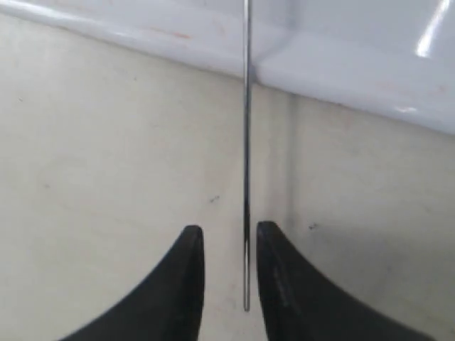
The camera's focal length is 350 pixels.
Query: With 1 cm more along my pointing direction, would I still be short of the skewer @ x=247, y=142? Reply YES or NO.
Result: YES.
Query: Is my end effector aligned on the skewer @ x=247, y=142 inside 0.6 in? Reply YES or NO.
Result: NO.
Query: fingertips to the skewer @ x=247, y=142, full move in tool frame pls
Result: Right 0.7 cm, up 3.2 cm and forward 2.6 cm.
